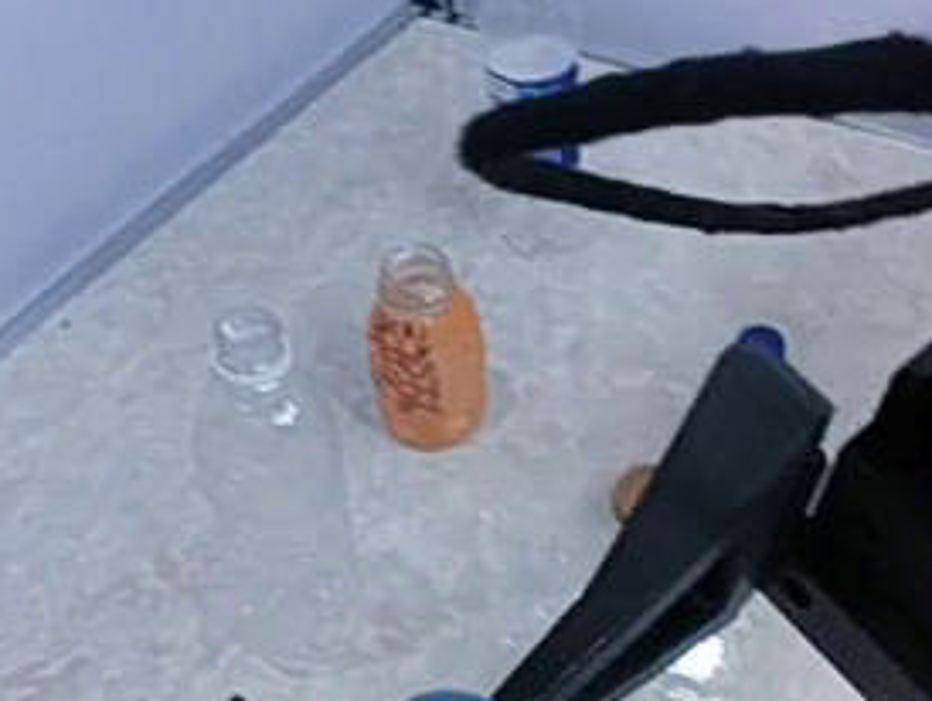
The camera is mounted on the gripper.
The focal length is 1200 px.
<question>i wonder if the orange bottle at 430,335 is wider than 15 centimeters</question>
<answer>no</answer>
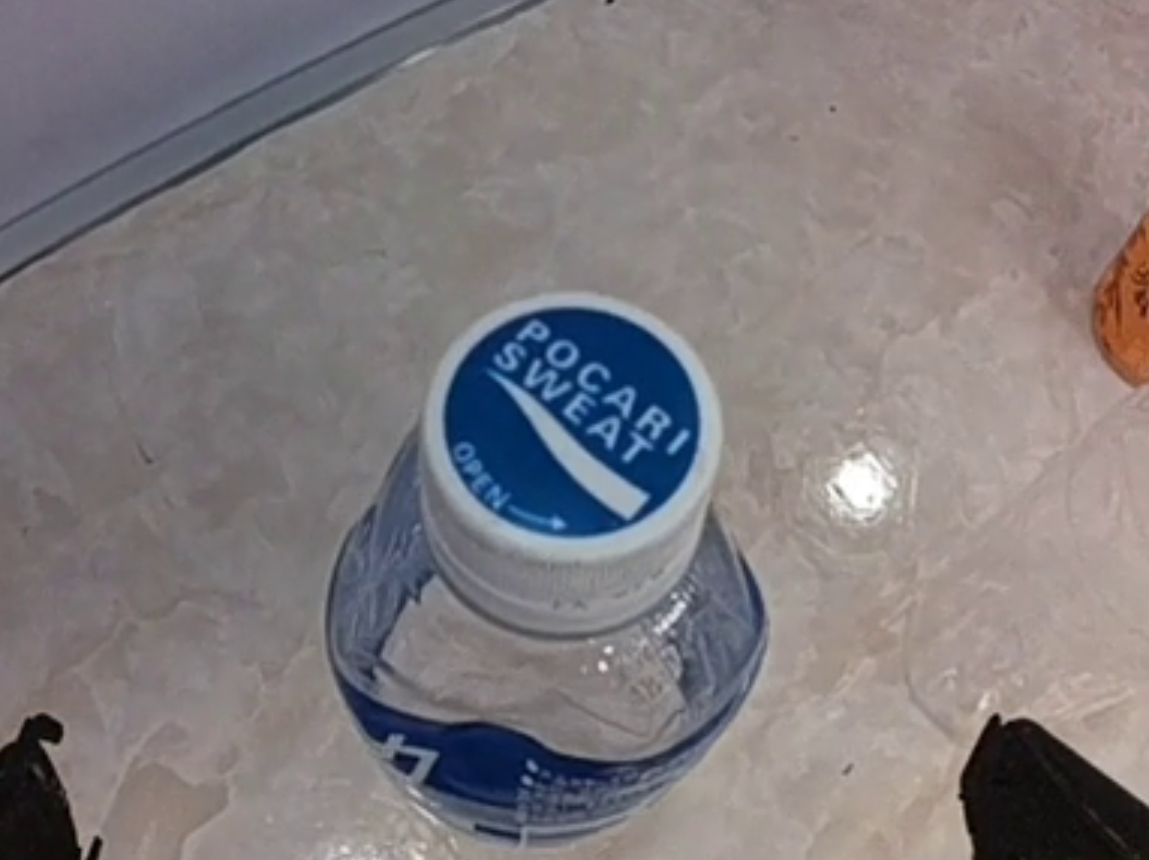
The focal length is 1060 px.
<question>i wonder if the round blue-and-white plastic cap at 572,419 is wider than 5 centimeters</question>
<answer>no</answer>
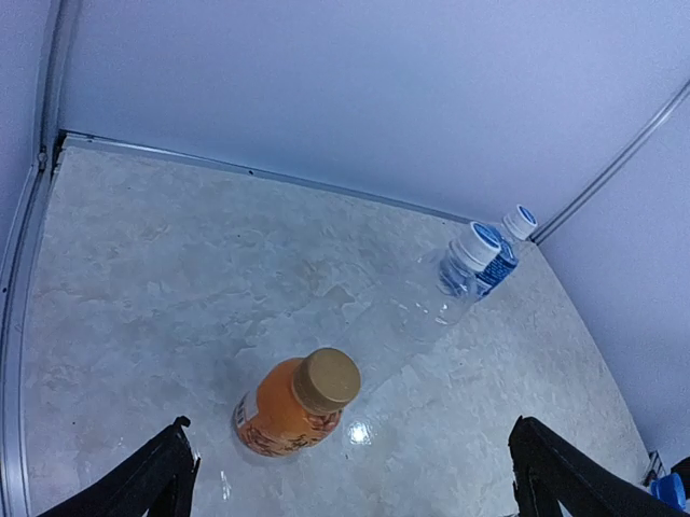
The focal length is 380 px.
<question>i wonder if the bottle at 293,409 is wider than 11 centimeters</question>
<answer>no</answer>
